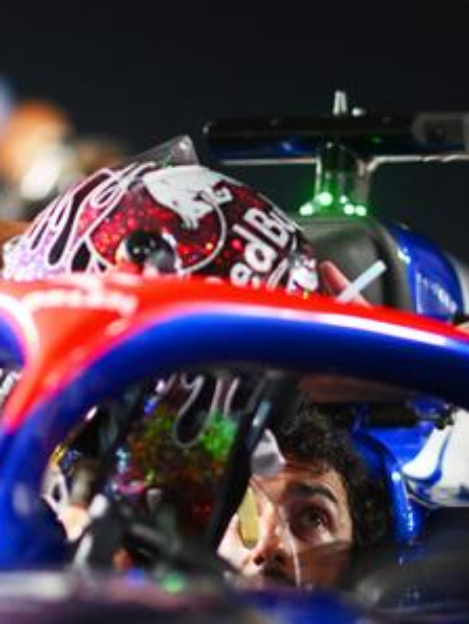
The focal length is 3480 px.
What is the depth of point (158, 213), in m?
2.92
